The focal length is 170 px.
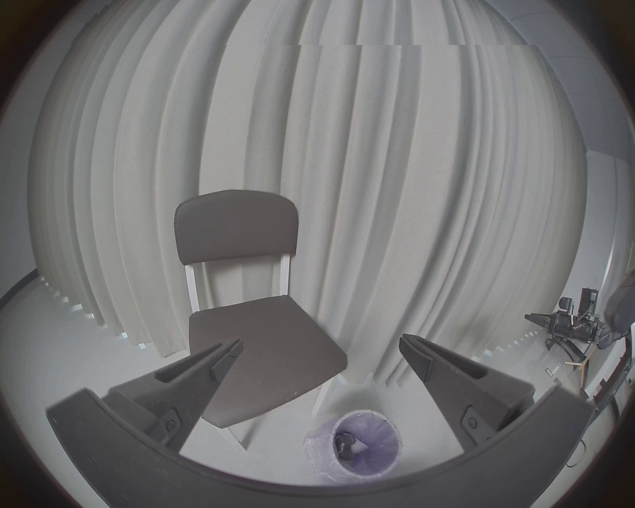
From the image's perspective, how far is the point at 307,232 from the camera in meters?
0.54

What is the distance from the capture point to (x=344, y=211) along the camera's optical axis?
490 mm

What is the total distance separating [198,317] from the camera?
0.45 metres

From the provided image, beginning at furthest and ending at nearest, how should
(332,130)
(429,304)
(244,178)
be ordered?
1. (429,304)
2. (244,178)
3. (332,130)

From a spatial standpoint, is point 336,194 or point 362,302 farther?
point 362,302

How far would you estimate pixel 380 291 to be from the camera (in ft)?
1.93

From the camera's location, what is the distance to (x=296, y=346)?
43.2cm

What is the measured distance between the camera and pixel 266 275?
0.67 meters

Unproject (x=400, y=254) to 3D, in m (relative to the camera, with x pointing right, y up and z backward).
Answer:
(0.275, 0.000, -0.528)

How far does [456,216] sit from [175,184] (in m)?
0.87

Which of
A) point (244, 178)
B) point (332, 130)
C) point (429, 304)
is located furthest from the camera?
point (429, 304)

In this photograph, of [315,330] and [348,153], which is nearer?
[348,153]

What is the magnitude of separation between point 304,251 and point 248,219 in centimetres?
20.6

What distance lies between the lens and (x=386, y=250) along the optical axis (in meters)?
0.55

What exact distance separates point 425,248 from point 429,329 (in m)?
0.34

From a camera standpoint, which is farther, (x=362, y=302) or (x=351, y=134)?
(x=362, y=302)

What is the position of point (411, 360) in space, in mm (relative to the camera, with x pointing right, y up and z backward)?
(51, -56, -74)

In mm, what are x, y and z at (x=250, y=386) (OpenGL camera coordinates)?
(-145, -288, -299)

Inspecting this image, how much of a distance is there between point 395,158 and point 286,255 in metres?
0.48

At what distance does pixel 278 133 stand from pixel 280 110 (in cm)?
7.6

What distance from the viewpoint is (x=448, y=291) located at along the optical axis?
1.635 ft

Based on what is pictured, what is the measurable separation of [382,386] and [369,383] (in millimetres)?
75

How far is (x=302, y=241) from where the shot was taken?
563mm
